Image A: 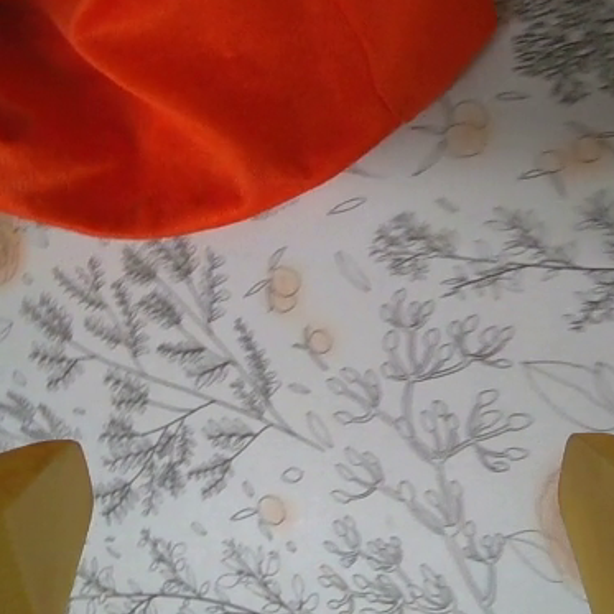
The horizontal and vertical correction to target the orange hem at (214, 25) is 0.03 m left and 0.05 m up.
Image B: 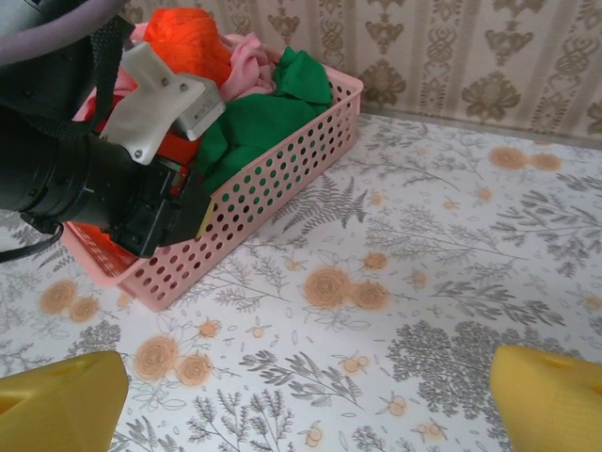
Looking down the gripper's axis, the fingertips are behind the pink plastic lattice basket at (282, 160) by 0.30 m.
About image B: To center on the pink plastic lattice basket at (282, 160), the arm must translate left.
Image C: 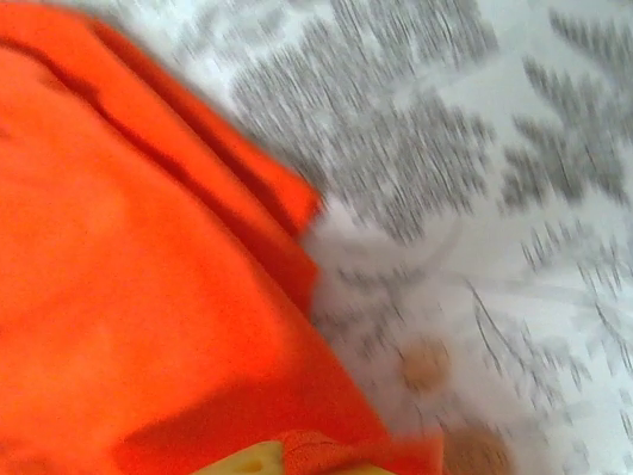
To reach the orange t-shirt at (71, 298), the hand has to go left.
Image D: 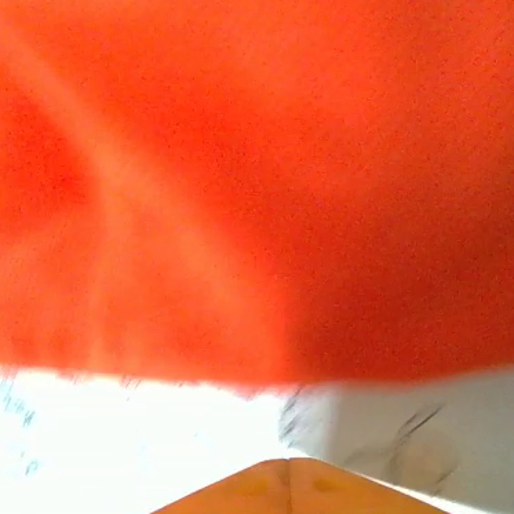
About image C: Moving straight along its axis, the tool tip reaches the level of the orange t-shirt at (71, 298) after 0.13 m.
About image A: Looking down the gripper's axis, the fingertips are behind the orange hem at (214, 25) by 0.11 m.
